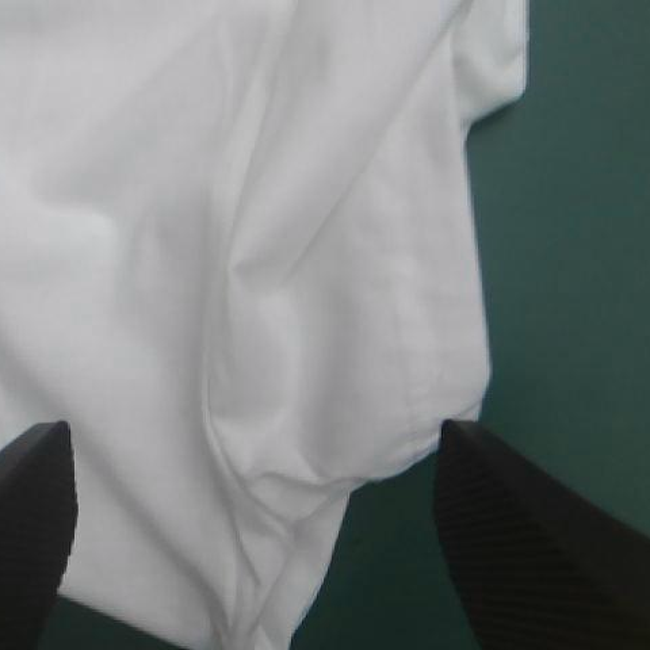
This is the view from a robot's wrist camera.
If a marble started at the teal-green cover seen at (596,272) and rolled straight toward the left edge of the photo, would it cross the photo's centre line?
yes
To put the T-shirt seen at (81,203) at the image centre by sliding the object itself, should it move right or left?
right
Suppose a robot drags the teal-green cover seen at (596,272) a little to the right. Relative to the image, is that away from the centre or toward the centre?
away from the centre
If the T-shirt seen at (81,203) gets towed away from the middle of the image, which side goes last, right or left?
right
